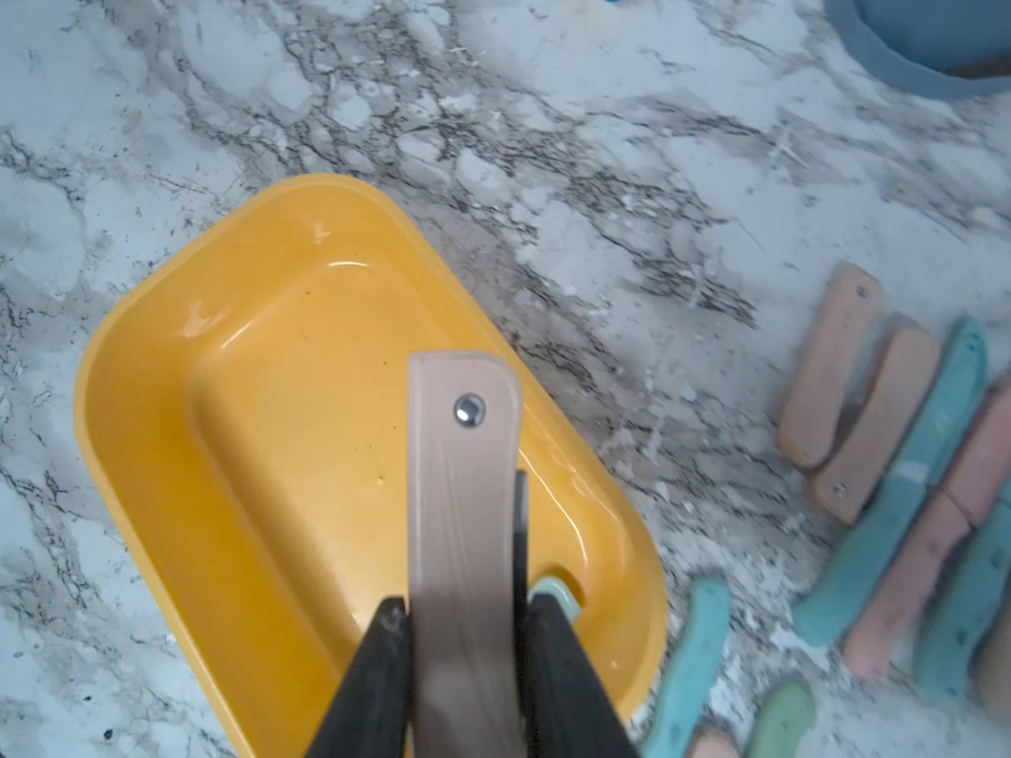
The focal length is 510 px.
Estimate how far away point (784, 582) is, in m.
0.244
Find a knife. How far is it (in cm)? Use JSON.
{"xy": [829, 607], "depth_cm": 23.3}
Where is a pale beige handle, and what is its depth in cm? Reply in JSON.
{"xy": [855, 292], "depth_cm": 26.6}
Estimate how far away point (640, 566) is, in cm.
20.9
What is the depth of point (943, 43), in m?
0.266
